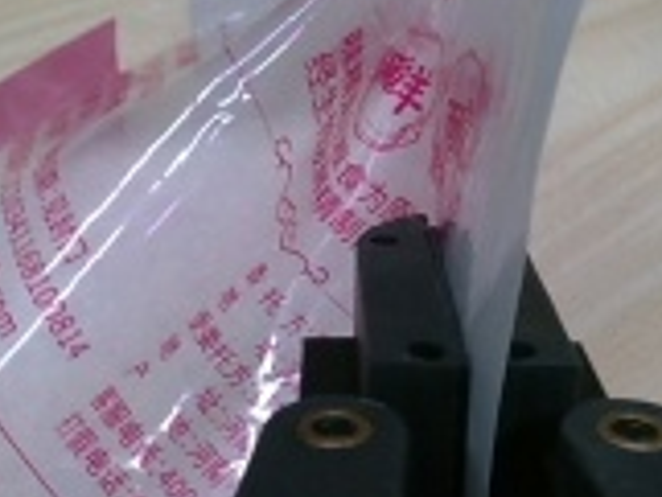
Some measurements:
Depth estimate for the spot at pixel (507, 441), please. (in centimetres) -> 8.1
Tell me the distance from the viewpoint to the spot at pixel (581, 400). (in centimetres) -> 8.1
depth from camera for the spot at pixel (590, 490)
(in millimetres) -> 68
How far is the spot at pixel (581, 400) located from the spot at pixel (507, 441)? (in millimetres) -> 8
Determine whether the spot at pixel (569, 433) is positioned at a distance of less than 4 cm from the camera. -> no
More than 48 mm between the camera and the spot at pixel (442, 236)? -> yes
